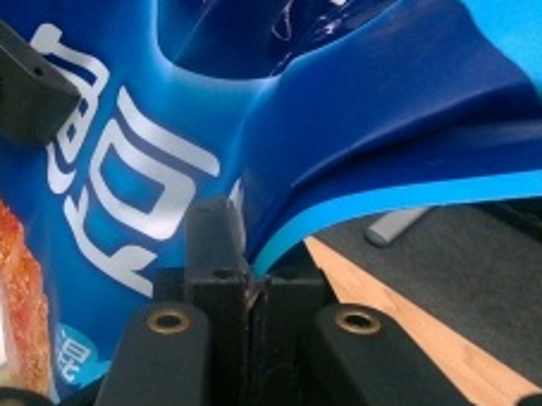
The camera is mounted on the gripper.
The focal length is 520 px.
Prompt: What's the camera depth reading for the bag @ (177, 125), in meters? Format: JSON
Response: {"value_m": 0.108}

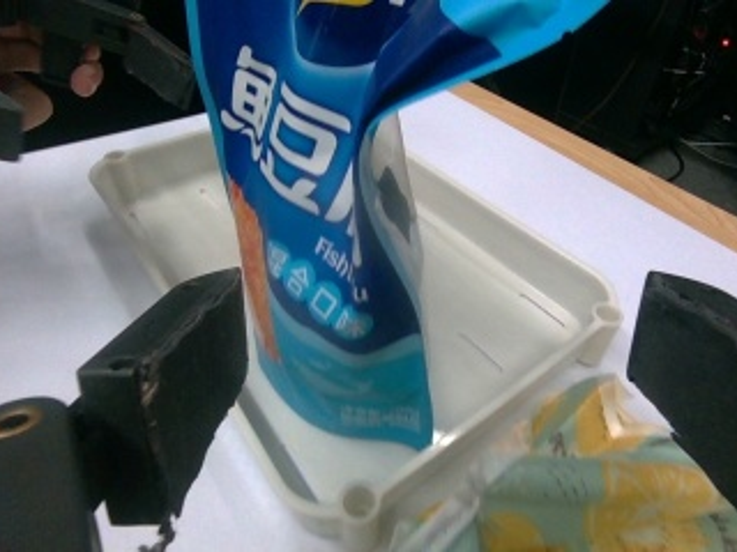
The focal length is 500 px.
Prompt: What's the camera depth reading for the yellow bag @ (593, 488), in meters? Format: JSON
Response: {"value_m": 0.142}

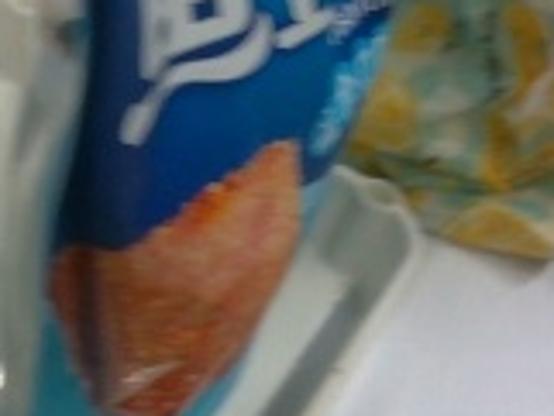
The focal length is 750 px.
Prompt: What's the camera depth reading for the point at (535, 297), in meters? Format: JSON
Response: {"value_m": 0.315}

